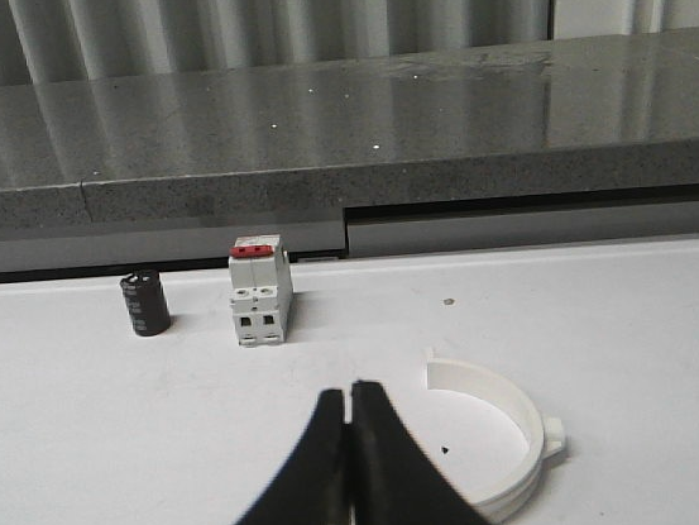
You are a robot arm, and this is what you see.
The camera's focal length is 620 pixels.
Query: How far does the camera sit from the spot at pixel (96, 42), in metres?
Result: around 1.062 m
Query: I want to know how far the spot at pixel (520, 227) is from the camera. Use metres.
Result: around 0.580 m
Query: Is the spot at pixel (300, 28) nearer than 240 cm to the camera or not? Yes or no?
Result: yes
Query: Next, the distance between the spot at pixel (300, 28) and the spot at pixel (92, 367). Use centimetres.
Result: around 74.4 cm
